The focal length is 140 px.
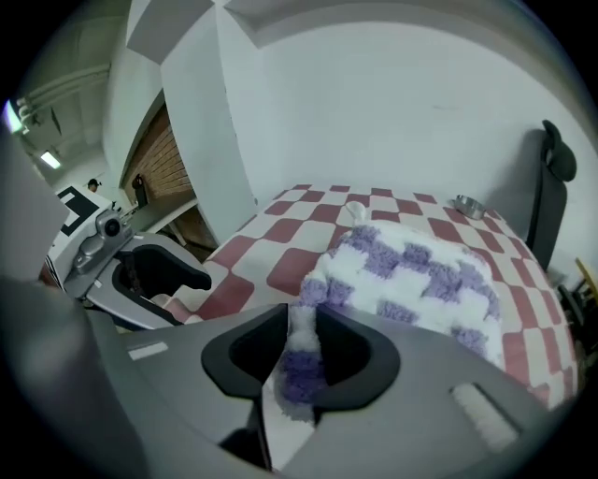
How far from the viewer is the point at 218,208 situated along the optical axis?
608 mm

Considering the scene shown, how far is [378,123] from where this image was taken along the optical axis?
335 mm

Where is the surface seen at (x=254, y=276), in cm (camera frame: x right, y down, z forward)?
(-7.2, 6.2, 21.1)

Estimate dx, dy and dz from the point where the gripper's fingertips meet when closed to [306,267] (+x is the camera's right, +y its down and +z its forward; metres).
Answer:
(0.017, -0.007, 0.106)

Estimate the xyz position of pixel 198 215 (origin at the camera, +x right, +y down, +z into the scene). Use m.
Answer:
(-1.017, -0.212, 1.217)

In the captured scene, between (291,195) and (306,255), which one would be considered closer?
(306,255)

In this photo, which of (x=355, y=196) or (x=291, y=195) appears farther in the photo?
(x=291, y=195)

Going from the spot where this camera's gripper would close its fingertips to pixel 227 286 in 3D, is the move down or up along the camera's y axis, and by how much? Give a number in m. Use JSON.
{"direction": "down", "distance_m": 0.025}

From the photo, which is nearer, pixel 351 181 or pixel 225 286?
pixel 225 286

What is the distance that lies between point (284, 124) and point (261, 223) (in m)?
0.398

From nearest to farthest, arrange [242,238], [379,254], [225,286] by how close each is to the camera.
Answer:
[379,254] < [225,286] < [242,238]

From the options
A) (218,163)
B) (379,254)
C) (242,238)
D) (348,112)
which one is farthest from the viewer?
(218,163)

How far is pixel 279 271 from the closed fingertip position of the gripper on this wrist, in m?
0.109

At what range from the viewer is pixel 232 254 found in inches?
10.12

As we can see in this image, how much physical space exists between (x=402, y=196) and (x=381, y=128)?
0.746 feet

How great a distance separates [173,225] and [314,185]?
7.468 feet

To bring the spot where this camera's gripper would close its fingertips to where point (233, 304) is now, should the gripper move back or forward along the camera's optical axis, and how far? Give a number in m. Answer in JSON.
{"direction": "forward", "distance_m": 0.069}

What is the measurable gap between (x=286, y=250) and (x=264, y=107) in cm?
52.5

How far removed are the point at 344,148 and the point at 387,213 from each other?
286mm

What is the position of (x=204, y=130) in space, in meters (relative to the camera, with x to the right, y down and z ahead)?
(-0.340, -0.375, 0.368)

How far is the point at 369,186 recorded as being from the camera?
0.449 m

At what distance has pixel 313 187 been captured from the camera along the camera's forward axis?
485mm

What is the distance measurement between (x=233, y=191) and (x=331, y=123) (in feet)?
1.403

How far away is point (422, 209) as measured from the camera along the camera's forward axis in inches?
11.78

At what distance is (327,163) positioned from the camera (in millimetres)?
480

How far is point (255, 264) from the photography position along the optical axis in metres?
0.231

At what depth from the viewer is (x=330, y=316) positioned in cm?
8.3
